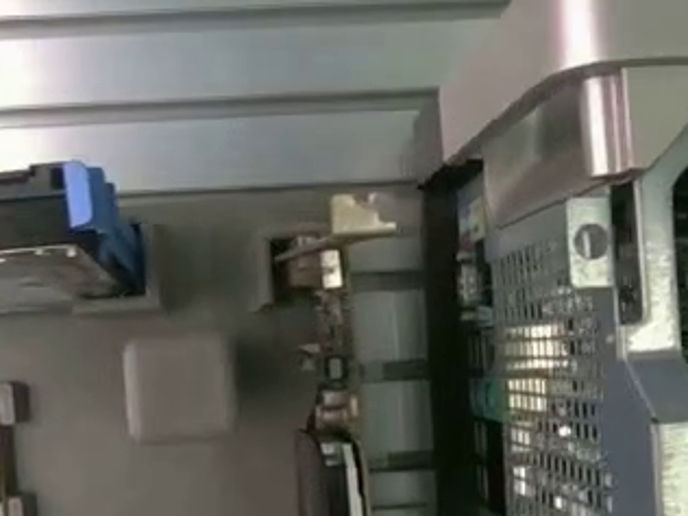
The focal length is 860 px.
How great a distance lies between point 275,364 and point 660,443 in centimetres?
18.2

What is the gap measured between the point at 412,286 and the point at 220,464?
11.4 centimetres

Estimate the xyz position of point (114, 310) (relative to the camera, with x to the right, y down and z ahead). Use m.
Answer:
(-0.088, 0.020, 0.321)

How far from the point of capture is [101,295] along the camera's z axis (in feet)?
1.027

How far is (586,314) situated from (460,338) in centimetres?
11.5

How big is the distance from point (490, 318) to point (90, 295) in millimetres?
152

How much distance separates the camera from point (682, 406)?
0.220 m

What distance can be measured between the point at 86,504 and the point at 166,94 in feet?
0.594

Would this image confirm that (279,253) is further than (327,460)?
Yes

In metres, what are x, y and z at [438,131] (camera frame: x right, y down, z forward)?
(0.035, -0.048, 0.341)

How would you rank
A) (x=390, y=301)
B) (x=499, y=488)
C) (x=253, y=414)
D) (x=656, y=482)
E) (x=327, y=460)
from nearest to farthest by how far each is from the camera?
(x=656, y=482) → (x=327, y=460) → (x=499, y=488) → (x=253, y=414) → (x=390, y=301)

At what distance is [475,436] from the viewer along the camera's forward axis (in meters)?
0.358

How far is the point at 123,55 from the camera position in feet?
1.245

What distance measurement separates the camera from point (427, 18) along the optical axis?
40.1 centimetres

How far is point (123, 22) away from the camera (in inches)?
15.02

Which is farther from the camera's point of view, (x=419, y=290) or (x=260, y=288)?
(x=419, y=290)

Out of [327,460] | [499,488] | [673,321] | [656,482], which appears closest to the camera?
[656,482]

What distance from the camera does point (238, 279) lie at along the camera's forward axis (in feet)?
1.203

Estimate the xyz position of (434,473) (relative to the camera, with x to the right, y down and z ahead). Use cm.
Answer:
(3.9, 9.4, 37.4)

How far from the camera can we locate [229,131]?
0.381 meters

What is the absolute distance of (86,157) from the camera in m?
0.371

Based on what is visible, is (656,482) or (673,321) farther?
(673,321)

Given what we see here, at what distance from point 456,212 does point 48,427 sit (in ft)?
0.637
